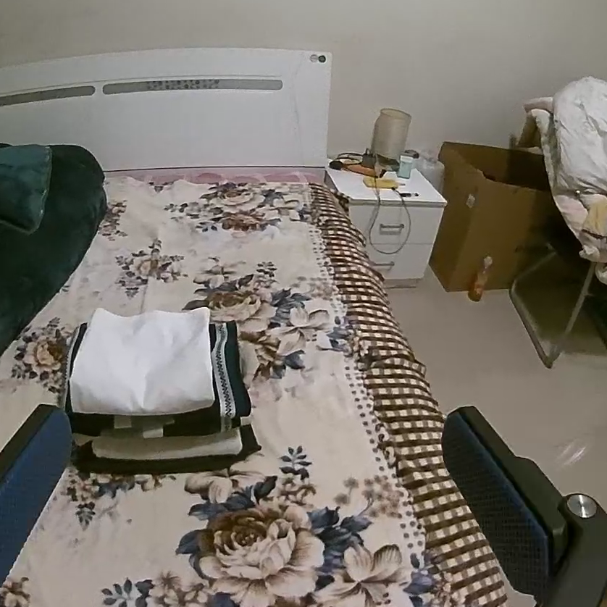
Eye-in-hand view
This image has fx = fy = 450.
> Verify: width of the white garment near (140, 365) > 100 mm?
Yes.
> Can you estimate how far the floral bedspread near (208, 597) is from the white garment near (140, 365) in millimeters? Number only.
373
